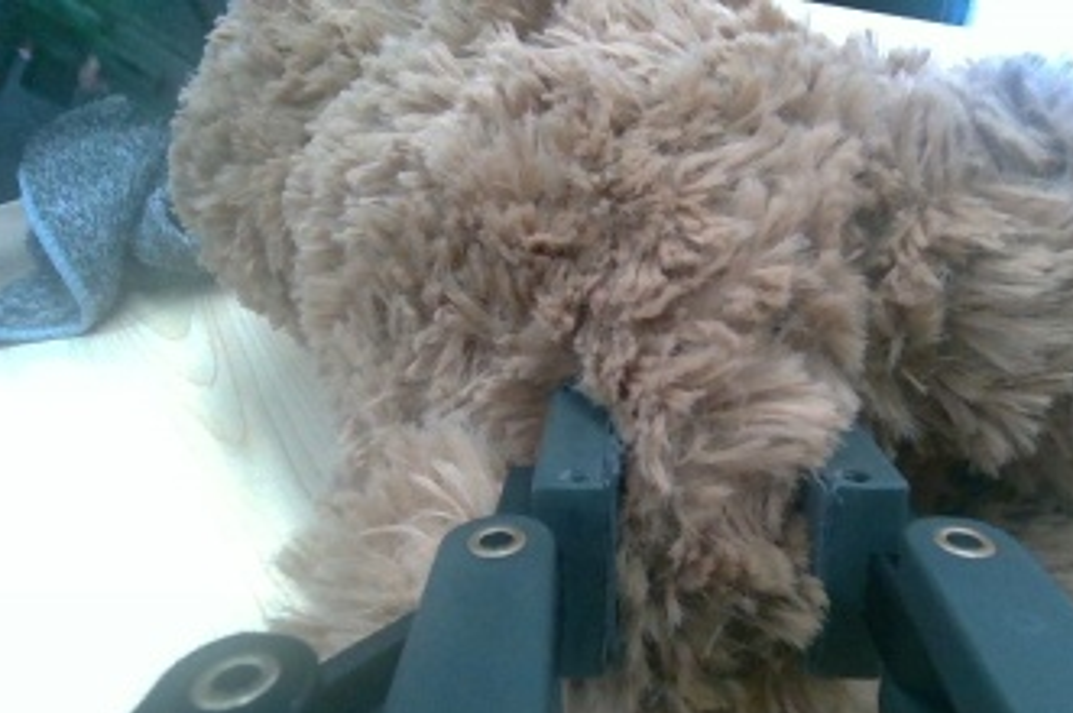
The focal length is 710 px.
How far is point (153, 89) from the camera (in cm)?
27.6
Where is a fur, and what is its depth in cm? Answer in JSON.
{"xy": [688, 209], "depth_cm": 8.7}
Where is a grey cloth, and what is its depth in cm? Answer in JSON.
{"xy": [92, 170], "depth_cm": 28.3}
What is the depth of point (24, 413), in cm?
24.3
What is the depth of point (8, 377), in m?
0.260
